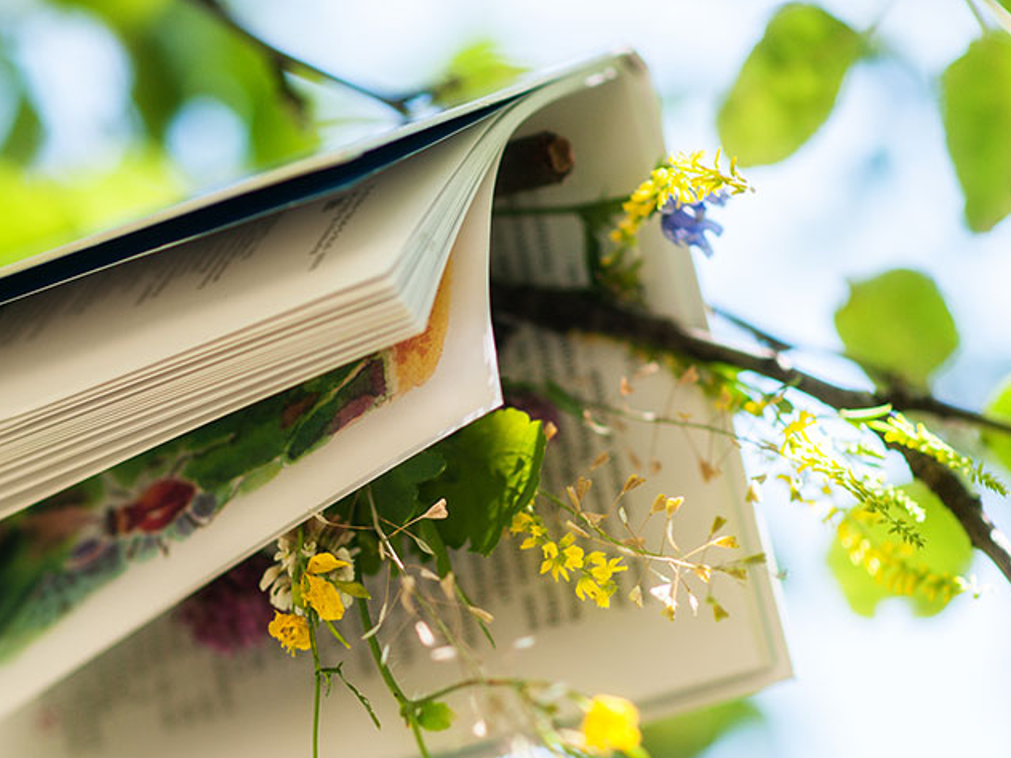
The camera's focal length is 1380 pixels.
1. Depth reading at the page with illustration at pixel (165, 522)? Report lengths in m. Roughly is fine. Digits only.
0.29
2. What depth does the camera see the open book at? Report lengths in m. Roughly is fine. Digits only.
0.29
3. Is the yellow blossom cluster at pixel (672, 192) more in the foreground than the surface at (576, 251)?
yes
